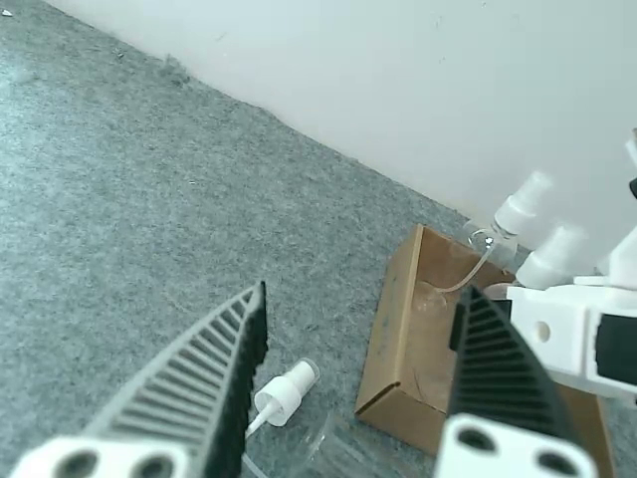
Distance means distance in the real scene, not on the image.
How far is point (466, 72) from point (409, 60)?
Answer:
0.054 meters.
Now find how far point (458, 66) is from point (450, 62).
Answer:
0.008 meters.
Point (466, 72) closer than 0.73 meters to the lens? (Y/N)
Answer:
Y.
How far is point (409, 60) from me, looking through this camera?
Answer:
0.433 meters.
Along the viewing direction, how far away is point (450, 62)?
Answer:
0.426 meters.
